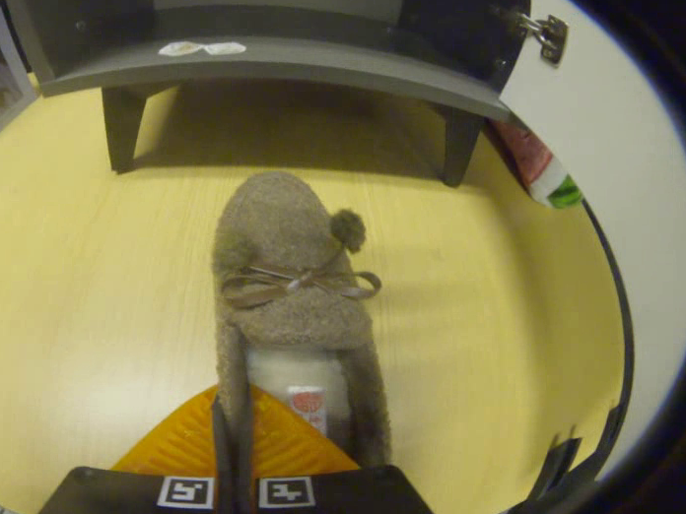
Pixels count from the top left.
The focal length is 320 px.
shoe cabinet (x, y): 272,65
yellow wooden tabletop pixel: 15,296
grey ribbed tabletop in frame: No.
